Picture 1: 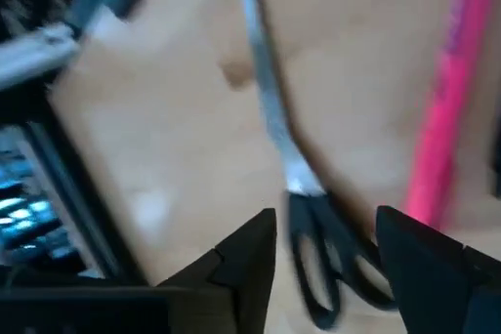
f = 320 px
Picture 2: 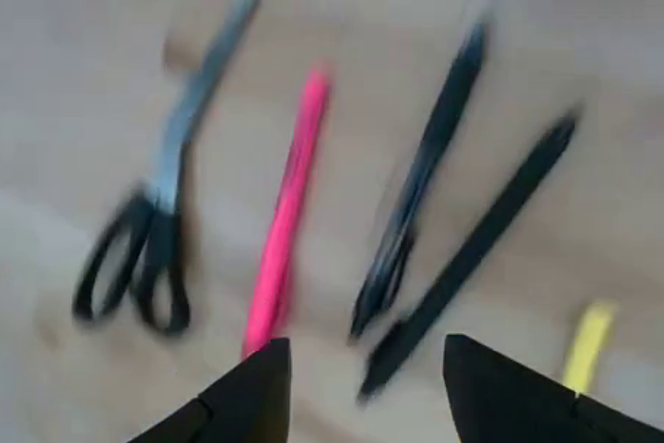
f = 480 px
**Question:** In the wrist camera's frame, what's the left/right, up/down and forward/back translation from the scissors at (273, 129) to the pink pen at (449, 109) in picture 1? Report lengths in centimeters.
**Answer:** right: 5.8 cm, then up: 0.1 cm, then back: 5.1 cm

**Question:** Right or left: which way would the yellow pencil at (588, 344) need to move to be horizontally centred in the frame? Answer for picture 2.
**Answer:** left

